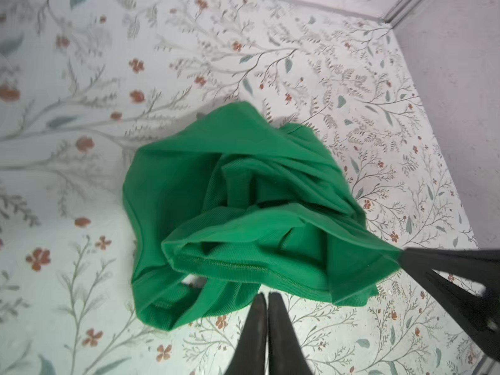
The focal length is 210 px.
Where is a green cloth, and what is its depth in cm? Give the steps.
Pixel: (246, 213)
Edges: (132, 225), (352, 197)
Size in the image = √((352 − 132)² + (225 − 197)²) = 222 px
Actual size ≈ 23.7 cm
Depth = focal length × actual size / size in the image = 210 × 23.7 / 222 = 22.4 cm
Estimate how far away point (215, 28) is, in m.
0.31
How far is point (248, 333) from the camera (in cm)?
6.8
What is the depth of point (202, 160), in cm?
24.3
